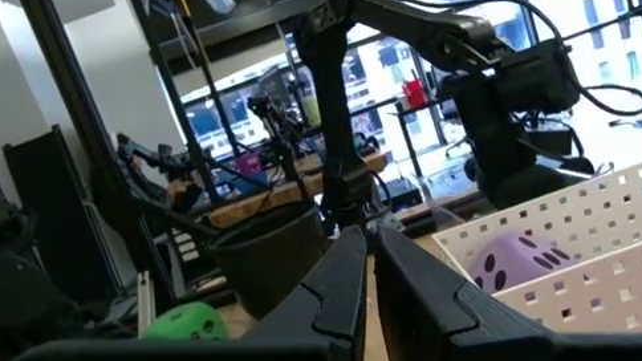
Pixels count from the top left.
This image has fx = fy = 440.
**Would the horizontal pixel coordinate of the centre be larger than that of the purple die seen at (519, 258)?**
No

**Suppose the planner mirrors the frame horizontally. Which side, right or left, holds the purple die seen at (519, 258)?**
Left

